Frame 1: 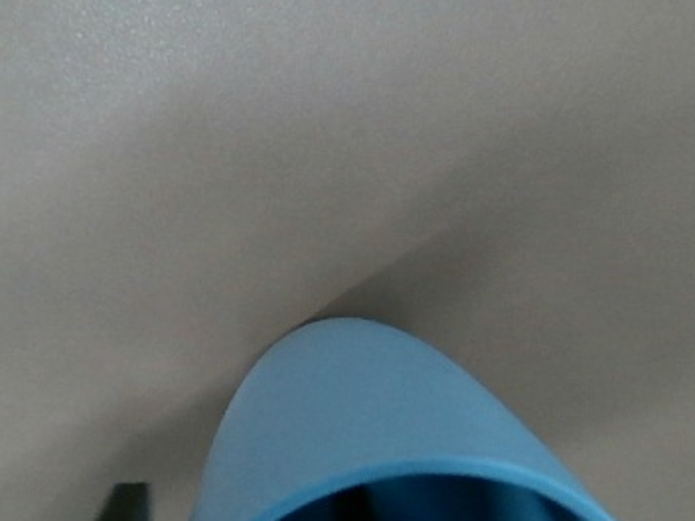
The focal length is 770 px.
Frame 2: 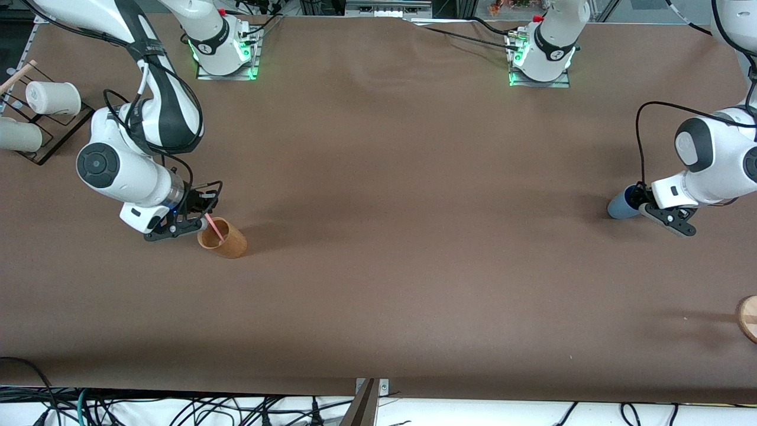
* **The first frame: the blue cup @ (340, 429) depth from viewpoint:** 0.143 meters.
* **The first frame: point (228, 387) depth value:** 0.212 meters.
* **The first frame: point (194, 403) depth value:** 0.213 meters.
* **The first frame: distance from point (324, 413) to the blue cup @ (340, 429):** 0.011 meters.
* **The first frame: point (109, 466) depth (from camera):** 0.215 meters.
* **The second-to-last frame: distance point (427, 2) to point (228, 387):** 0.116 meters.
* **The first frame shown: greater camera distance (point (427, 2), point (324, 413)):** Point (427, 2).
